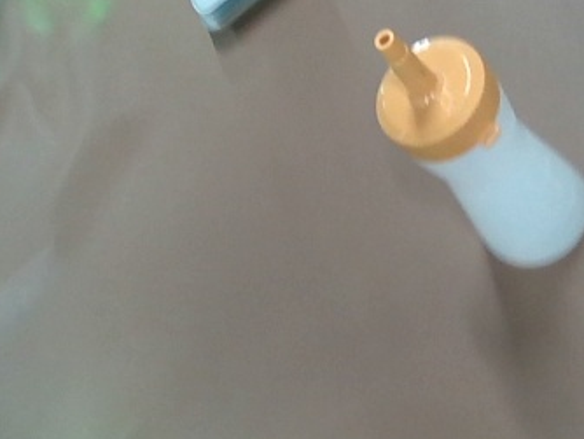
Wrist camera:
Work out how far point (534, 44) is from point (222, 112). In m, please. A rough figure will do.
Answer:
0.29
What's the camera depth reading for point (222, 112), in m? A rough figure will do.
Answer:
0.64
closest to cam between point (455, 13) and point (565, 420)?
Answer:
point (565, 420)
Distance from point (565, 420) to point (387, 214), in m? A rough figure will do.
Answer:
0.19
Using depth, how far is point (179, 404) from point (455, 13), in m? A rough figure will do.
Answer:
0.37
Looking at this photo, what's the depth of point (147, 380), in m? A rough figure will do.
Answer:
0.57
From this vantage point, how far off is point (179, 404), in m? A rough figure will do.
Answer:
0.54
